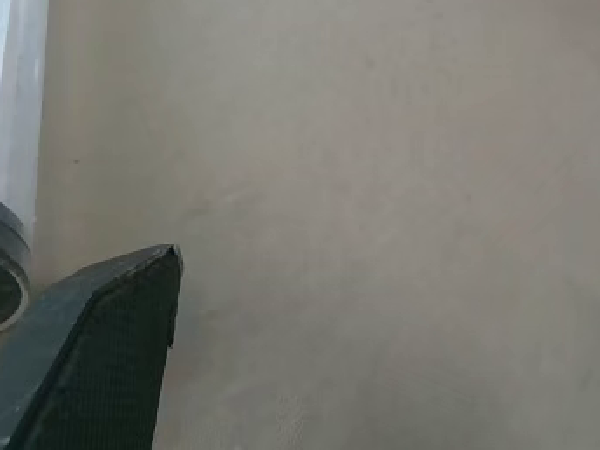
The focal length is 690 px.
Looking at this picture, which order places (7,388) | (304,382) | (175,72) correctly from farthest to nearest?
1. (175,72)
2. (304,382)
3. (7,388)

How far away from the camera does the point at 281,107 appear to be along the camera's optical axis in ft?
0.518

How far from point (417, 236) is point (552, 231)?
1.06 inches

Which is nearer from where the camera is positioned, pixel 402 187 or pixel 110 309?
pixel 110 309

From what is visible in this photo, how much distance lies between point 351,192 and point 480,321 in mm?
38

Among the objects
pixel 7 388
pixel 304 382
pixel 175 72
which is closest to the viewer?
pixel 7 388

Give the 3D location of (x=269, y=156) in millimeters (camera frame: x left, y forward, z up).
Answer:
(6, 149, 15)

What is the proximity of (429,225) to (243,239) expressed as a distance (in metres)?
0.037

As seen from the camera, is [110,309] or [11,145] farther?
[11,145]

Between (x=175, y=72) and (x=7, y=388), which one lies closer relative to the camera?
(x=7, y=388)

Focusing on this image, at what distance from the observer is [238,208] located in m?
0.140

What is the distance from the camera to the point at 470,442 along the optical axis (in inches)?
4.29

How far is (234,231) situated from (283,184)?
15 mm

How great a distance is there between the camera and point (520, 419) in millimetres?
110

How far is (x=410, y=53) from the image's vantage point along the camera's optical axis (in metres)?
0.169

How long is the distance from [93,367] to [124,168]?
0.082 metres

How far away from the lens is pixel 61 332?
0.071 meters

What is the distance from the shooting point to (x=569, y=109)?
155 mm

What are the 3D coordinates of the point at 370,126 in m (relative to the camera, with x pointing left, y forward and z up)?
(-0.016, 0.154, 0.022)

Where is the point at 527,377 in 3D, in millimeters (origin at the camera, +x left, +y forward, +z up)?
(-39, 115, -26)

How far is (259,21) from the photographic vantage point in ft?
0.585

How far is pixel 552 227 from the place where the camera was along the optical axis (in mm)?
134
